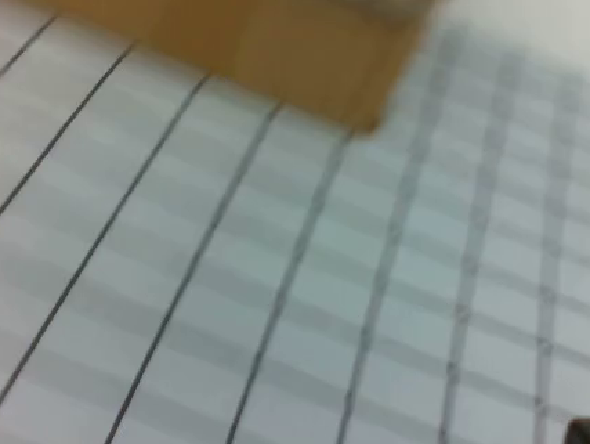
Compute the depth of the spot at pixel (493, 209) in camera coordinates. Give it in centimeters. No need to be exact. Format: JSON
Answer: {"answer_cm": 51}
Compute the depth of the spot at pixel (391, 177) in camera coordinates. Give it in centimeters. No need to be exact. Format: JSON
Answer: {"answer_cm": 50}
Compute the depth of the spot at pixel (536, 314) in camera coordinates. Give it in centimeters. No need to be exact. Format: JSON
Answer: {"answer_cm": 46}
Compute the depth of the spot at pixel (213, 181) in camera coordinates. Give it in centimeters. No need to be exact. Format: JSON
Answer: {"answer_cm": 45}
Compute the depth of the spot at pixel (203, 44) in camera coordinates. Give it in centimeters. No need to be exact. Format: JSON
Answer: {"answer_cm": 49}
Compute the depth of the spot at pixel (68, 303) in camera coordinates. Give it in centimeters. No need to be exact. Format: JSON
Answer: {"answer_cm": 38}
